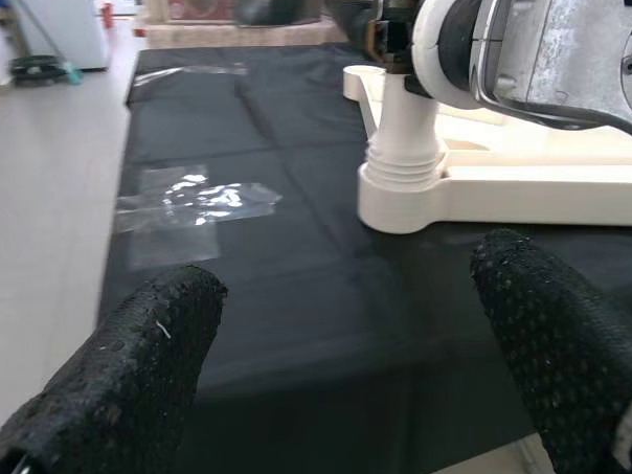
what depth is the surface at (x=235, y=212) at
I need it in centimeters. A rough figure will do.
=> 32 cm.
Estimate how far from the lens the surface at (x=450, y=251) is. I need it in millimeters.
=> 284 mm.
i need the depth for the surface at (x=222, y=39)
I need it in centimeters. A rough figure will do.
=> 112 cm.
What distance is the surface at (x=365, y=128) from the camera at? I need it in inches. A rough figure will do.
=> 18 in.
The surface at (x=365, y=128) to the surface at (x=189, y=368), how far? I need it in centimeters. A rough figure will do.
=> 42 cm.
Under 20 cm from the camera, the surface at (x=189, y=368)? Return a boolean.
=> True
